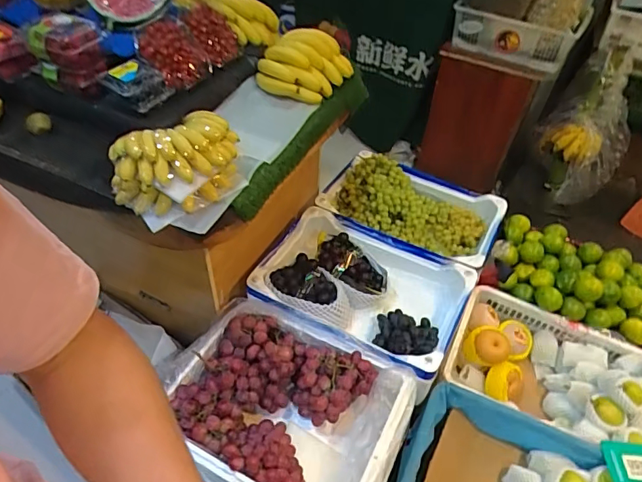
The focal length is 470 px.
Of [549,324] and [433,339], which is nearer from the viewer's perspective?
[433,339]

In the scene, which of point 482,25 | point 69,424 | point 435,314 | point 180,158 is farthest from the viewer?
point 482,25

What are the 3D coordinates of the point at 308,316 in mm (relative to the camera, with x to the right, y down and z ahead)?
(-31, 196, 1217)

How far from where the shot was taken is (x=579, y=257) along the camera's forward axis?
1511 mm

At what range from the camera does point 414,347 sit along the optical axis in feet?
3.820

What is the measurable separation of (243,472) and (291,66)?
0.880m

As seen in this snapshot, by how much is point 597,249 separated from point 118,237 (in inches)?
55.73

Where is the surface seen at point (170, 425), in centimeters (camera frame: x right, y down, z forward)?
(-12.3, 15.1, 38.6)

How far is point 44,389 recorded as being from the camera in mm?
400

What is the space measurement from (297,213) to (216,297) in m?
0.499

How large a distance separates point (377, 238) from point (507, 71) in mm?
850

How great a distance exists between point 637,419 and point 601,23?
1.446 m

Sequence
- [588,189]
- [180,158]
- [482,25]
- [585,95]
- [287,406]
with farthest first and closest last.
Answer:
[588,189]
[585,95]
[482,25]
[287,406]
[180,158]

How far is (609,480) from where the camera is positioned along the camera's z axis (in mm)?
1091

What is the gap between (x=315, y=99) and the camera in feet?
3.713

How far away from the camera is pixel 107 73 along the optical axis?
0.928 metres

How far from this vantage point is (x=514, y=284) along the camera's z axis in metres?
1.458

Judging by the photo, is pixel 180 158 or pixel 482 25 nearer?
pixel 180 158

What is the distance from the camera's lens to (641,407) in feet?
3.786

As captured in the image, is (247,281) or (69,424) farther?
(247,281)

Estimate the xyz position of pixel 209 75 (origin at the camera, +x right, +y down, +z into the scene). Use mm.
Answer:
(-249, -369, 1050)

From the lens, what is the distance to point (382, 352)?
1.134 metres

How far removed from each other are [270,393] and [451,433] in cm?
49.9
